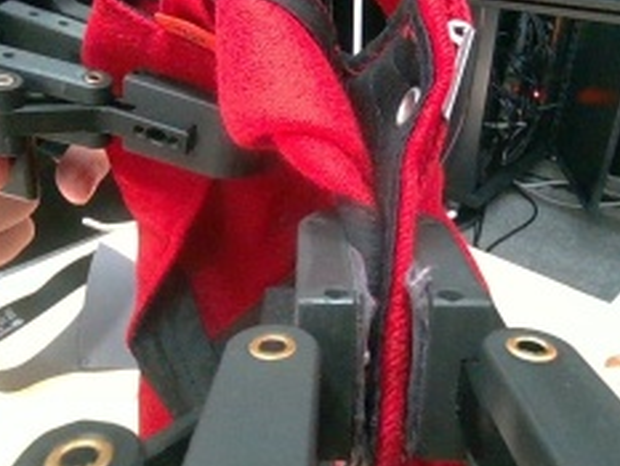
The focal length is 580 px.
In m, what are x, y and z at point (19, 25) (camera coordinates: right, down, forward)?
(-0.087, -0.062, 0.172)

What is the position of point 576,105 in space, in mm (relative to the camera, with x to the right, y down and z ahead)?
(925, -445, 2001)

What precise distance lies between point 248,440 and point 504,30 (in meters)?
2.077

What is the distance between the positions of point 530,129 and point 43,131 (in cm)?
218.5

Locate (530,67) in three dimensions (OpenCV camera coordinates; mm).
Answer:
(785, -587, 2047)

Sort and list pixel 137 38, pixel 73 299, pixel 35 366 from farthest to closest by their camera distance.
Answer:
pixel 73 299 > pixel 35 366 > pixel 137 38

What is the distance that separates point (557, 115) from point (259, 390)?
2.335 metres

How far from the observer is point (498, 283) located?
0.618 m

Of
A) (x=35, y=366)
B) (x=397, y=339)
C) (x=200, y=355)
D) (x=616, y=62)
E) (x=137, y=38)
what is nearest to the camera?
(x=397, y=339)

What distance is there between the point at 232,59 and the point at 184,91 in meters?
0.049

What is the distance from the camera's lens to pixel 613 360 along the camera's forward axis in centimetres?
51.8

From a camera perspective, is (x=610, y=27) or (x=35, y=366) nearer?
(x=35, y=366)

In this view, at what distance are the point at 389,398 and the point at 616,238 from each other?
203.6cm

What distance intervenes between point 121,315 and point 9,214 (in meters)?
0.339

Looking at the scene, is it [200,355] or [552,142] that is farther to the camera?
[552,142]

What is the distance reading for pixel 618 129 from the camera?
1631 mm

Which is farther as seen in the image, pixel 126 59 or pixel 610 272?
pixel 610 272

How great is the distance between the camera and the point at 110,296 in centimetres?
52.1

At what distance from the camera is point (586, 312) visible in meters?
0.577

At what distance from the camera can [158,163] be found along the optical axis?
0.560ft

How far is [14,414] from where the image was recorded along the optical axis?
0.468 meters

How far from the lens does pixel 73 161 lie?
189 mm

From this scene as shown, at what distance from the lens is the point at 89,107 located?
150 mm
